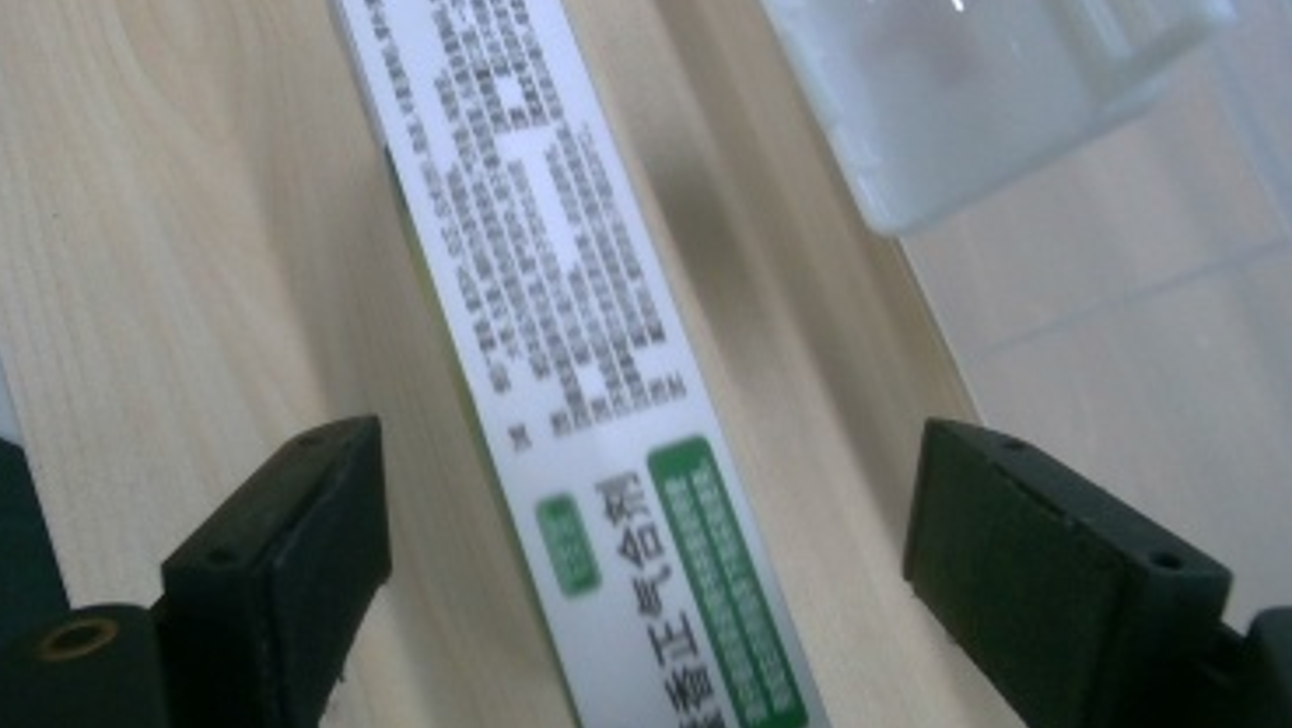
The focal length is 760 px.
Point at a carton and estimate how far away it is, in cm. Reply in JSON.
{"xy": [589, 411], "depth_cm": 8.6}
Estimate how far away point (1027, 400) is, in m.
0.199
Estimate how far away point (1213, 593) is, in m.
0.065
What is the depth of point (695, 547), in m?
0.085
